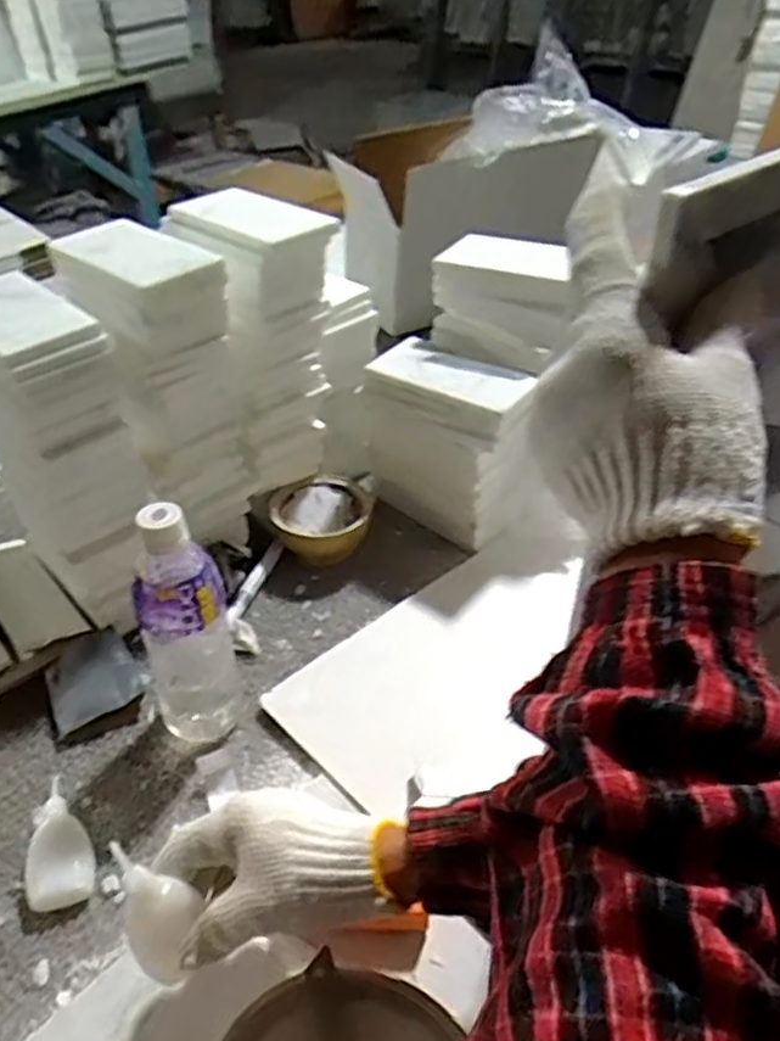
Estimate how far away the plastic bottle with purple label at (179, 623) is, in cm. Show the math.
Edges: (162, 501), (204, 746)
Actual size ≈ 18.9 cm
Apparent size = √((204 - 162)² + (746 - 501)²) = 249 px
Focal length ≈ 740 px
Depth = focal length · actual size / apparent size = 740 · 18.9 / 249 = 56.2 cm
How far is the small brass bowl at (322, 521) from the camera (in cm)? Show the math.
Edges: (268, 510), (374, 510)
Actual size ≈ 10.9 cm
Apparent size = 374 - 268 = 106 px
Depth = focal length · actual size / apparent size = 740 · 10.9 / 106 = 76.1 cm
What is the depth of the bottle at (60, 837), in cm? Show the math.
Edges: (57, 775), (57, 912)
Actual size ≈ 9.9 cm
Apparent size = 912 - 775 = 137 px
Depth = focal length · actual size / apparent size = 740 · 9.9 / 137 = 53.5 cm
